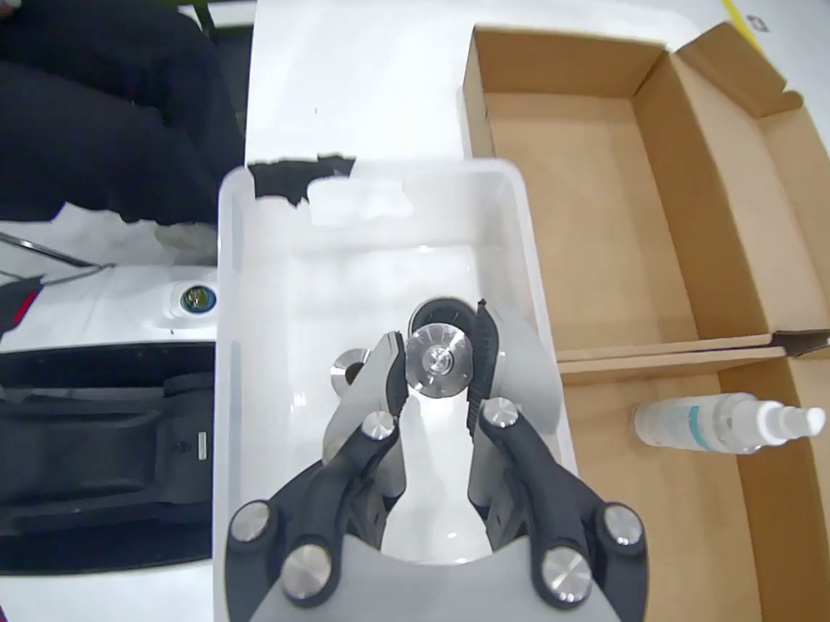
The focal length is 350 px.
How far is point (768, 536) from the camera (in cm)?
27.5
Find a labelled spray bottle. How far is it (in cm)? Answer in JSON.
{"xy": [714, 422], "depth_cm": 21.9}
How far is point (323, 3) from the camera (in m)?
0.383
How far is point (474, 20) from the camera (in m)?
0.402
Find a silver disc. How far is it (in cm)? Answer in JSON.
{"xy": [435, 363], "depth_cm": 12.4}
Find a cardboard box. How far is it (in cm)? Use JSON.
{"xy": [797, 546], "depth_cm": 25.1}
